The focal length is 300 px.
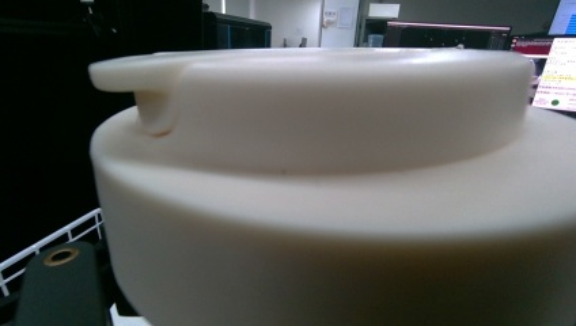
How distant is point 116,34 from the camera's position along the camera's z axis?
1.003 m

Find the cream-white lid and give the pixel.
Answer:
[326,169]

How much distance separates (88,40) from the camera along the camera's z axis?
99.3 centimetres

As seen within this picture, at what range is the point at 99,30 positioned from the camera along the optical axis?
3.245 feet

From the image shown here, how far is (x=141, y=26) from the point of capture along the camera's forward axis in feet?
3.388

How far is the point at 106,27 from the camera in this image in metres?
0.992

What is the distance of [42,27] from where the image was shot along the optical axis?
86.8 cm

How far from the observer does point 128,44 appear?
3.362 ft

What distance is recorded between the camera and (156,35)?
103.8cm
